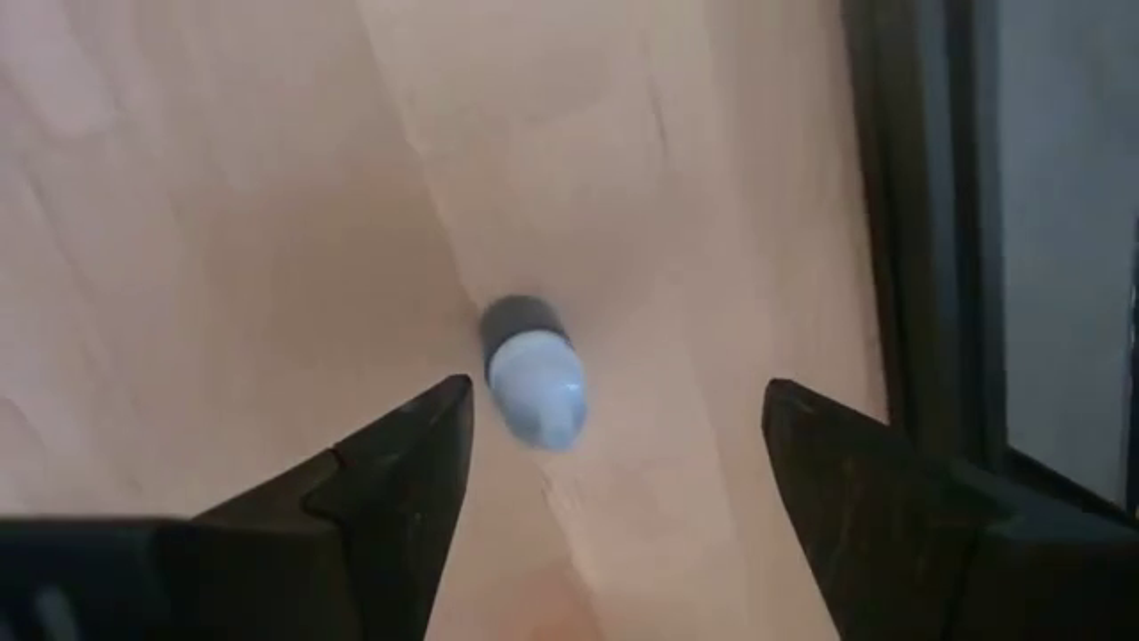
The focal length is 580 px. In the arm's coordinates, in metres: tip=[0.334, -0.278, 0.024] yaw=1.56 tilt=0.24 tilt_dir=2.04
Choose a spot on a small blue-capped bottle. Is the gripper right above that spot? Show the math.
Small blue-capped bottle: at (533, 385)
Spot straight below the gripper: (590, 370)
Offset right in the image: about -0.016 m
Offset up in the image: about 0.003 m
Image right, in the arm's axes = (cos(yaw), sin(yaw)) = (cos(1.56), sin(1.56)) = (0.011, 1.000)
Image up, in the arm's axes = (-sin(yaw), cos(yaw)) = (-1.000, 0.011)
Move = offset right * image right + offset up * image up = -0.016 * (0.011, 1.000) + 0.003 * (-1.000, 0.011) = (-0.003, -0.016) m
New position = tip + move = (0.334, -0.278) + (-0.003, -0.016) = (0.331, -0.294) m
Distance to move = sqrt((-0.003)^2 + (-0.016)^2) = 0.016 m
Lined up (within 0.02 m)? 0.016 < 0.02, so yes
